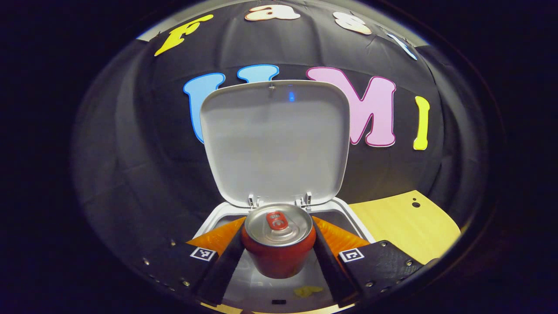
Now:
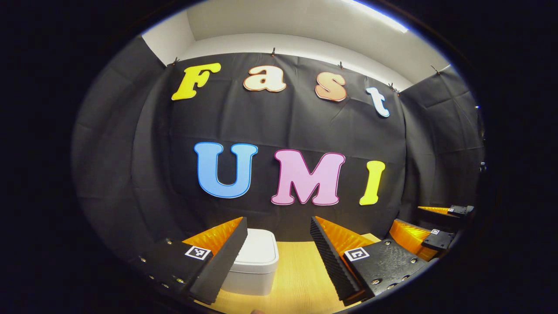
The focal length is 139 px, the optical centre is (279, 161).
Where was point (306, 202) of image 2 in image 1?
[358, 141]
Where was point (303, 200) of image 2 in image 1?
[355, 139]
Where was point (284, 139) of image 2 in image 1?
[315, 57]
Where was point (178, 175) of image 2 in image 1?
[168, 135]
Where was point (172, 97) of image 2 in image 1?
[155, 54]
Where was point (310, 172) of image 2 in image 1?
[360, 98]
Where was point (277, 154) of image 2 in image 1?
[310, 73]
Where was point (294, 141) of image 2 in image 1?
[330, 60]
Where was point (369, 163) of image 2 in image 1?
[416, 98]
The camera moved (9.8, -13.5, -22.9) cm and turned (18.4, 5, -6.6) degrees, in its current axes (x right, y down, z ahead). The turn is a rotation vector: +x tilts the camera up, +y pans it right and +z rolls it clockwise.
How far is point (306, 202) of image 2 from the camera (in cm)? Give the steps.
In image 1: (358, 141)
Lens distortion: too large to triangulate
Depth ≈ 67.6 cm
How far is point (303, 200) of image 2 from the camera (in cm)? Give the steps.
In image 1: (355, 139)
Lens distortion: too large to triangulate
Depth ≈ 67.2 cm
